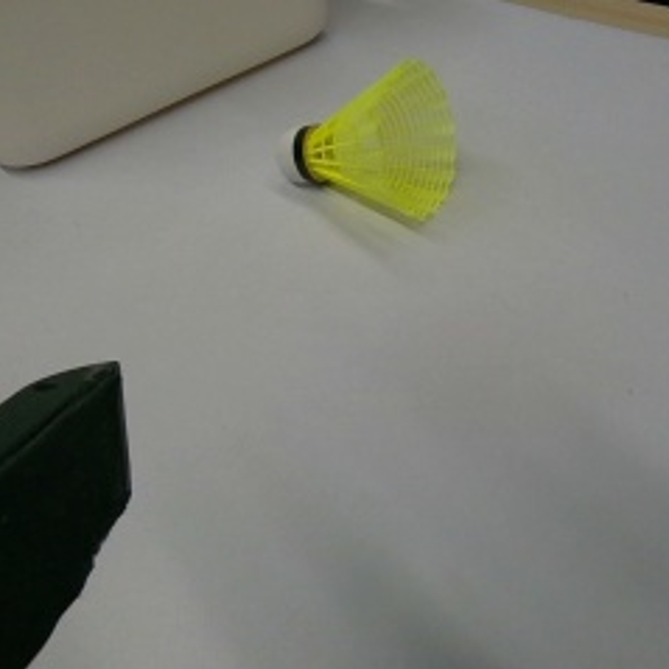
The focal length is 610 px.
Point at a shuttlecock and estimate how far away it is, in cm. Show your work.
Pixel: (382, 144)
Edges: (348, 102), (425, 219)
Size in pixels = sqrt((425 - 348)^2 + (219 - 102)^2) = 140 px
True size: about 6.0 cm
Distance from the camera = focal length * true size / size in pixels = 610 * 6.0 / 140 = 26.1 cm
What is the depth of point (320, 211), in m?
0.282
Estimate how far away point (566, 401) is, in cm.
19.4
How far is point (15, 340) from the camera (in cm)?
24.9
